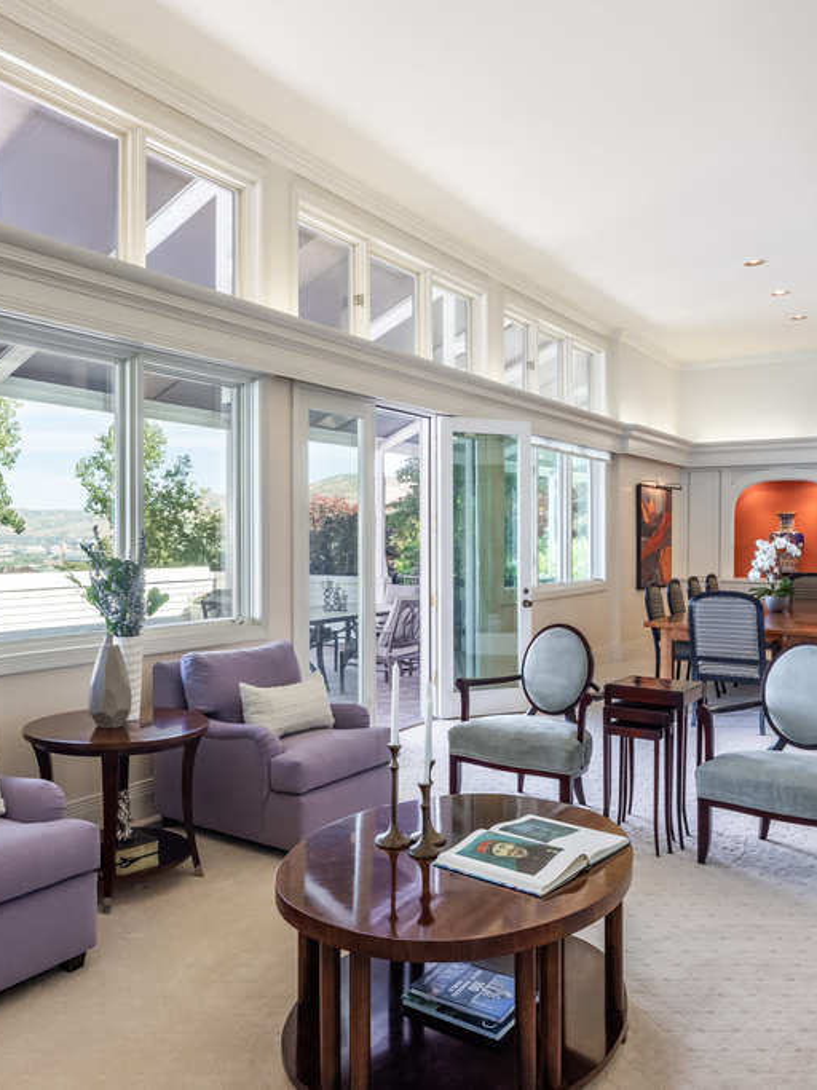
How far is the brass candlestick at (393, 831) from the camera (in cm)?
238.3
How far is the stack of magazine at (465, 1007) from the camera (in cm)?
240.4
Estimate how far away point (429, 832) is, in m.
2.25
